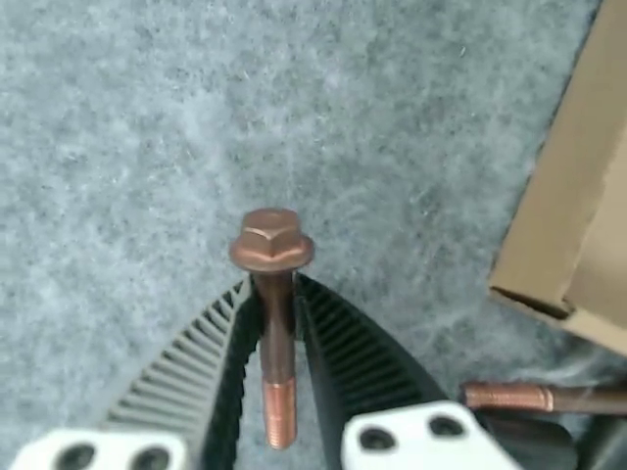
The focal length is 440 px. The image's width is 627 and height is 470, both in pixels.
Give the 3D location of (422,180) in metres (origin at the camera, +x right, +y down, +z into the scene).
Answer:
(0.037, -0.018, 0.147)

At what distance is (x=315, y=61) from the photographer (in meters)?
0.141

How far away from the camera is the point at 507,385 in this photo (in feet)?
0.499

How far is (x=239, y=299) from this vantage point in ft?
0.368

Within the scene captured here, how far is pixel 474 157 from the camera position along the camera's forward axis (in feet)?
0.489

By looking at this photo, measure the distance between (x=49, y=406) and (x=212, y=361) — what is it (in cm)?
7.7

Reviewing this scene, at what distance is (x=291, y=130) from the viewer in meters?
0.141

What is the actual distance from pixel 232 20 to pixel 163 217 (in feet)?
0.212

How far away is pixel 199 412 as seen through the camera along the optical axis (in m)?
0.080

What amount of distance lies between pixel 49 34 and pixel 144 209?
5.8cm

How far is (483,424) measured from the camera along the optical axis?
14.4 centimetres

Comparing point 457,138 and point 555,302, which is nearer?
point 555,302

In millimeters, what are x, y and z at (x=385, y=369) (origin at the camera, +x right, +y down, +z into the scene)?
(15, 27, 89)

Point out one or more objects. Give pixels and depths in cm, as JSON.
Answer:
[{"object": "copper bolt", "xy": [274, 293], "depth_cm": 11.5}]

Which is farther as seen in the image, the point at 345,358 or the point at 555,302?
the point at 555,302

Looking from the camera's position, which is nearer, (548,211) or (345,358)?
(345,358)

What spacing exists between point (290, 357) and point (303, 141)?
6.7cm

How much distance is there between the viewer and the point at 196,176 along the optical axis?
13.7 centimetres
